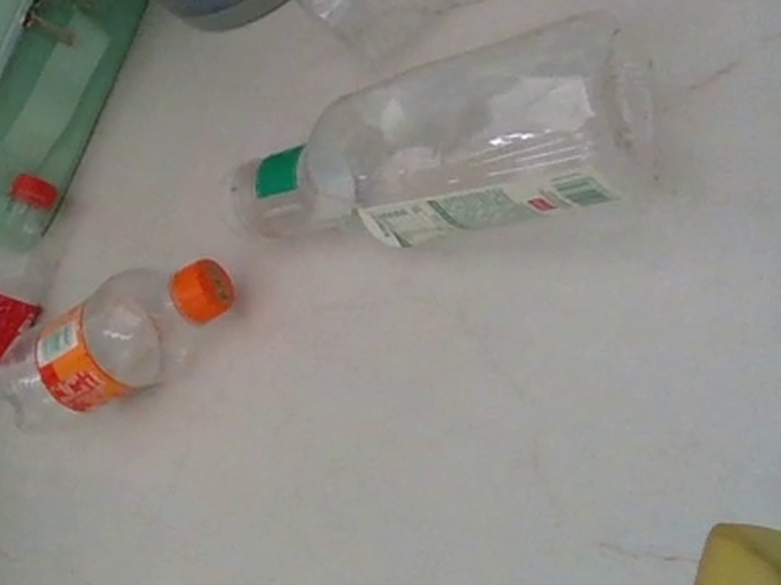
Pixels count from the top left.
Is the white-capped bottle at (528, 125) closer to the left or right edge of the photo? -> right
If this image had been mistakenly mirrored left-to-right, on which side of the orange-capped bottle at (119, 344) would the white-capped bottle at (528, 125) appear, right or left? -> left
Hand placement for shoving the orange-capped bottle at (119, 344) toward the gripper: left or right side of it, from the camera's view? -> left
